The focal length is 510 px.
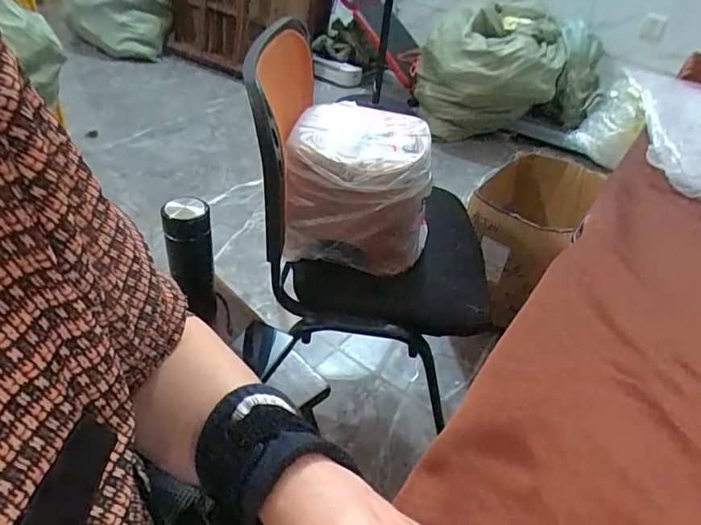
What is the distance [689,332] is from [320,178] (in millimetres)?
591

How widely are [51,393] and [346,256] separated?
76.2 centimetres

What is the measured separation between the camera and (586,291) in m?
0.415

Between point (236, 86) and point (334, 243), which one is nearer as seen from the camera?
point (334, 243)

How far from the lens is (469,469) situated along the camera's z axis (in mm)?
299

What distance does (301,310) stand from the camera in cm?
94.0

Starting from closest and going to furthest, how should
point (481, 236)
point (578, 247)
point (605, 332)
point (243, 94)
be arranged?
point (605, 332) → point (578, 247) → point (481, 236) → point (243, 94)

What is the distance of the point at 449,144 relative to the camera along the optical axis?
2.318 metres

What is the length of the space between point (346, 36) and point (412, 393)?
190.6 cm

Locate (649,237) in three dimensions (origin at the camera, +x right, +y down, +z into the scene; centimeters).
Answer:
(29.0, -2.4, 49.8)

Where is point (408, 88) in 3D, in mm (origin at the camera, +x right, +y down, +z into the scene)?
(269, -814, 2395)

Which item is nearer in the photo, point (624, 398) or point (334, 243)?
point (624, 398)

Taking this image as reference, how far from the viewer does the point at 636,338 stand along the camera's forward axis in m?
0.385

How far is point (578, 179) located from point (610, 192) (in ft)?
3.423

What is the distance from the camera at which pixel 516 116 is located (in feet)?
6.589

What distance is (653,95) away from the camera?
74.1 cm

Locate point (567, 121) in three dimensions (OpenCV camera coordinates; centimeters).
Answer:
(90.8, -59.1, 214.8)

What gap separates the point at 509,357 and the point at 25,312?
0.298 metres

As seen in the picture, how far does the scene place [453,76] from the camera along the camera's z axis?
6.118 ft

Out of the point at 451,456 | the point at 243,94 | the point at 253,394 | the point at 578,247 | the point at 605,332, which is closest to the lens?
the point at 253,394

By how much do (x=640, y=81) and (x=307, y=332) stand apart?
2.206 ft

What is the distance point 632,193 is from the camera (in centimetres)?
57.1

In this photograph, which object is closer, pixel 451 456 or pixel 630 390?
pixel 451 456
